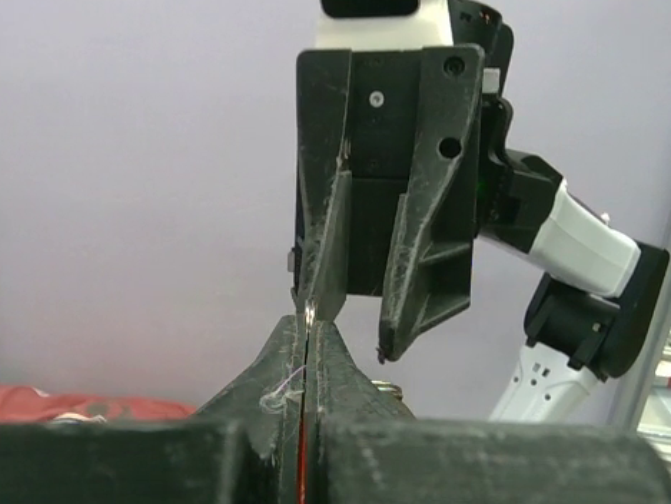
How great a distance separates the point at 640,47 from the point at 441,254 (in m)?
0.61

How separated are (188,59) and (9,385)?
591mm

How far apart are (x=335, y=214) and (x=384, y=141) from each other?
50 millimetres

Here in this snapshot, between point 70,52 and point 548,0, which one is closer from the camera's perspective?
point 548,0

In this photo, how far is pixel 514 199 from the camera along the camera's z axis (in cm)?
34.0

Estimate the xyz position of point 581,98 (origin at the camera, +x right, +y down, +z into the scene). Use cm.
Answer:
(30.0, -18.8, 70.0)

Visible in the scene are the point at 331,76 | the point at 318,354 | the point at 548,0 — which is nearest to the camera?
the point at 318,354

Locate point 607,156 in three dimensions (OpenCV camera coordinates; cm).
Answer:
(34.0, -11.9, 71.6)

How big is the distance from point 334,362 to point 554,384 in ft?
1.51

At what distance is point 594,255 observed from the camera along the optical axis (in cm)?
45.2

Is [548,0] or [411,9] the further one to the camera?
[548,0]

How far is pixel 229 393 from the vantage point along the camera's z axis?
0.09 meters

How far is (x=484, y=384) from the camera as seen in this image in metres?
0.82

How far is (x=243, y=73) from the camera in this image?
726mm

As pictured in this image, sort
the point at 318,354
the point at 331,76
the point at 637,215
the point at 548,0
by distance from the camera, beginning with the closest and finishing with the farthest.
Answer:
1. the point at 318,354
2. the point at 331,76
3. the point at 548,0
4. the point at 637,215

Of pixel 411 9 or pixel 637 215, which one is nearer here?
pixel 411 9

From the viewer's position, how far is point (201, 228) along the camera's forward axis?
31.51 inches

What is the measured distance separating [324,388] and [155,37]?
29.12 inches

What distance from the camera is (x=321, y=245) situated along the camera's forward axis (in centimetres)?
18.7

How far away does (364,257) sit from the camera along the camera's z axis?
0.24 m

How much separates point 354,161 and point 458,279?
0.06 m

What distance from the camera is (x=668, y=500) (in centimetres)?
3.3

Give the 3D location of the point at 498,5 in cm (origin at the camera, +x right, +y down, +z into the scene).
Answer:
(19.3, -29.3, 67.9)
